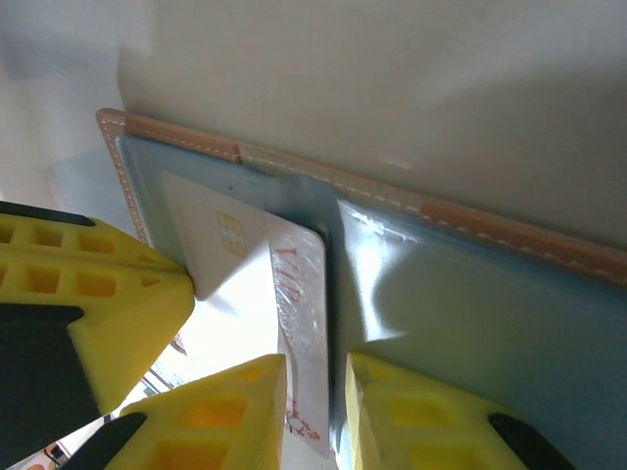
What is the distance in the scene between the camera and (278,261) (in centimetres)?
8.7

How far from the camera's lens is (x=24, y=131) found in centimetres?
18.1

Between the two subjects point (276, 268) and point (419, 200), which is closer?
point (419, 200)

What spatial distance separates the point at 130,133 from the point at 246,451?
0.090m

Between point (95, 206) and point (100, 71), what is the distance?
0.252ft

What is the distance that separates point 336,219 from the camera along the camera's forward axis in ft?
0.245

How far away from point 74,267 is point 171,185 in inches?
1.33

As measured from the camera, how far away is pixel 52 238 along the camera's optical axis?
0.369 feet

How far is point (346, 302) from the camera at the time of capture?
0.083 metres

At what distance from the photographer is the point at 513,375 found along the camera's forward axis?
0.215ft

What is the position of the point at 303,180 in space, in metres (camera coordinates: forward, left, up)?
(0.076, 0.002, 0.011)

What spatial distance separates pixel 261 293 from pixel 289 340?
0.047 ft

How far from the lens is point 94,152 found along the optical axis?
0.141 metres

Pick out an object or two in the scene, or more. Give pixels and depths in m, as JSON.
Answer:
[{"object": "pale pink card", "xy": [279, 265], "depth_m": 0.087}, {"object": "open card holder", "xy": [470, 323], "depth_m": 0.066}]

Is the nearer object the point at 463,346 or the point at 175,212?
the point at 463,346

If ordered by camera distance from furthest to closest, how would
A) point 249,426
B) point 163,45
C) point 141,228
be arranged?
point 141,228, point 163,45, point 249,426

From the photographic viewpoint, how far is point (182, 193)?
4.00 inches

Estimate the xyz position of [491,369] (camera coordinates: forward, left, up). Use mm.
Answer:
(68, -32, -24)
